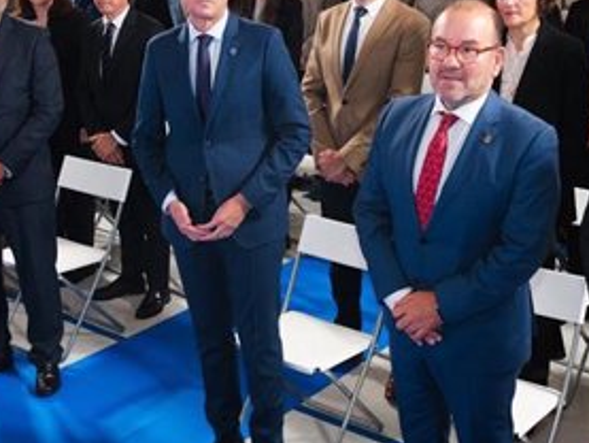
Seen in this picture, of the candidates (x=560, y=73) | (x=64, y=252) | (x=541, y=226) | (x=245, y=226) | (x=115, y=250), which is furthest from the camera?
(x=115, y=250)

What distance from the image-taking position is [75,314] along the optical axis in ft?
16.4

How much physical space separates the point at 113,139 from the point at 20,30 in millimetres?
1026

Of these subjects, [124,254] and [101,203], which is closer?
[124,254]

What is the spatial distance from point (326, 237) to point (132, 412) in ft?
3.66

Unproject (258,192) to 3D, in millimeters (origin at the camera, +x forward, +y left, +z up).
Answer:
(3144, 118, 94)

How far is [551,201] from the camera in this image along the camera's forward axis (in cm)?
262

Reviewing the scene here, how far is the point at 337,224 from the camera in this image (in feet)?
12.4

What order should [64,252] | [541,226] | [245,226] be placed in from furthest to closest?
[64,252], [245,226], [541,226]

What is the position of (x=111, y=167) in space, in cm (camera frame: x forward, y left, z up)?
(451, 85, 25)

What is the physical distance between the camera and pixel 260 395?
3338mm

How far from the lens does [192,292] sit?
3336 millimetres

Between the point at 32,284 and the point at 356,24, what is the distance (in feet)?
5.82

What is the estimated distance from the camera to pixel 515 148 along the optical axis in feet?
8.54

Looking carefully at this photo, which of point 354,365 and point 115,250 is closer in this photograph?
point 354,365

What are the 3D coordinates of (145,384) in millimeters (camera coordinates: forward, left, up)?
(4333, 658, -714)

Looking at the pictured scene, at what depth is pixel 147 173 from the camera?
3.36m

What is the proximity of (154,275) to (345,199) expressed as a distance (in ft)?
4.05

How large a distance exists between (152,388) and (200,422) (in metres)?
0.37

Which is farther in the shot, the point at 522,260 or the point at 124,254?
the point at 124,254

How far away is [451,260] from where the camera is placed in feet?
8.87

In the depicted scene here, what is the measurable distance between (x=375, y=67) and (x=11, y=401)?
2097mm

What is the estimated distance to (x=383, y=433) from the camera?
3924 millimetres
